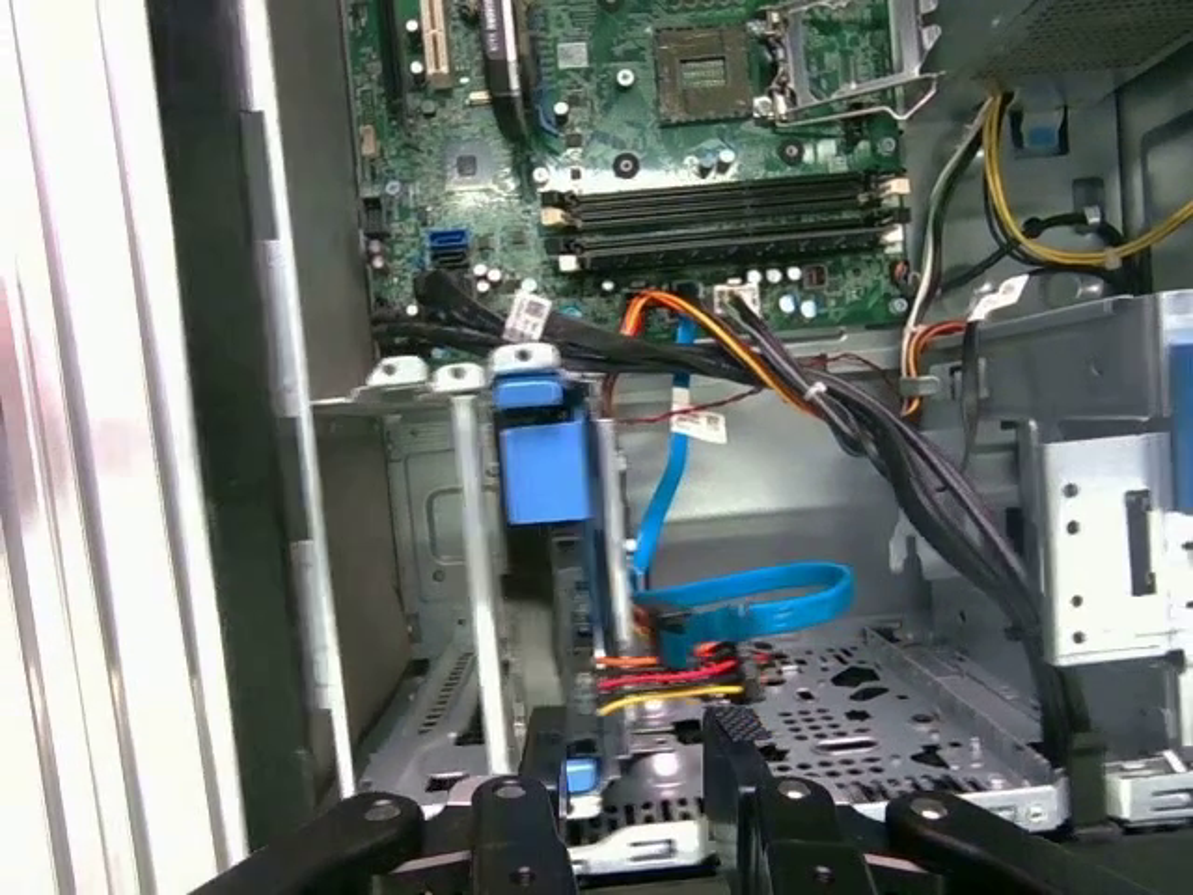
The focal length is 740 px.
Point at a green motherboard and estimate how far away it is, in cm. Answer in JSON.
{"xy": [586, 153], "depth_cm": 33.3}
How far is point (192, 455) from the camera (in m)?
0.181
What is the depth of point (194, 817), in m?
0.184
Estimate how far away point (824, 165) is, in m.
0.335
